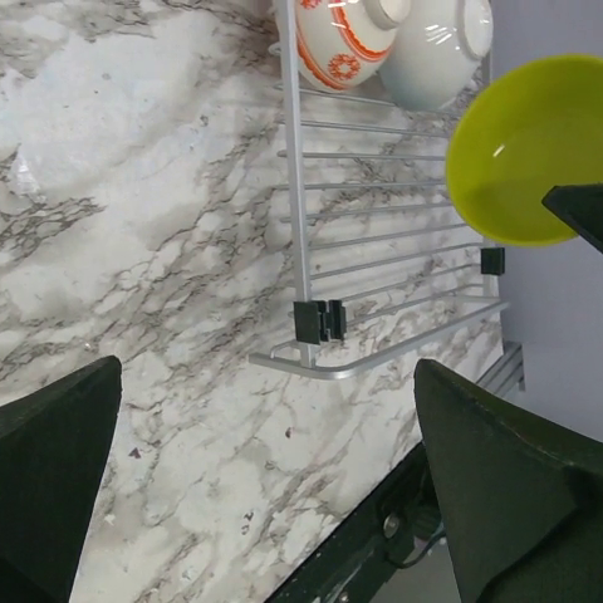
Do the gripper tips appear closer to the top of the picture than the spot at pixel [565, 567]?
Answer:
Yes.
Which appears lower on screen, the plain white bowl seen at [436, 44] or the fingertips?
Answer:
The fingertips are lower in the image.
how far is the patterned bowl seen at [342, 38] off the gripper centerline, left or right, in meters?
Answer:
Just about 0.043 meters to the right.
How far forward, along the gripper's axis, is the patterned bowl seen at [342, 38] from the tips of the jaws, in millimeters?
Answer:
It's 274 millimeters.
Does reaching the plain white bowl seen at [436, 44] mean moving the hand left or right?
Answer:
From what I can see, right.
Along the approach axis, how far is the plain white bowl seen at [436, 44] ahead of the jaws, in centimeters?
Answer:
About 33.5 centimeters along the axis.
